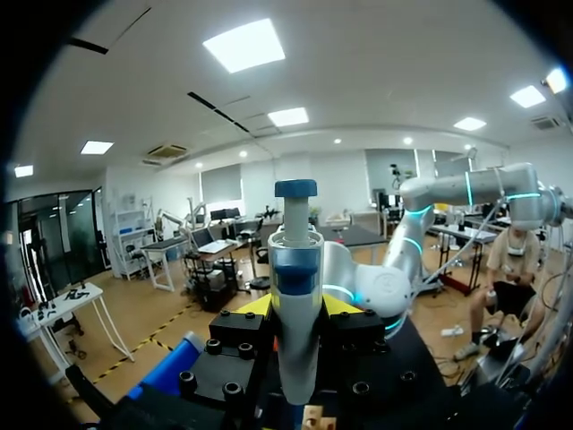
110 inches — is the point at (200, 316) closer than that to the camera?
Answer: Yes.
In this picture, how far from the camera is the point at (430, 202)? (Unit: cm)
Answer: Around 47.8 centimeters.
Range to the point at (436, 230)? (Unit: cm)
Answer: Around 208.2 centimeters.
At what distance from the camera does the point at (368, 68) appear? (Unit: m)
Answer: Around 1.448 meters.
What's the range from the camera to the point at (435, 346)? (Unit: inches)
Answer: Around 39.1 inches.
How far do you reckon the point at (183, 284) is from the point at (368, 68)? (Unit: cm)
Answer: Around 409.9 centimeters.
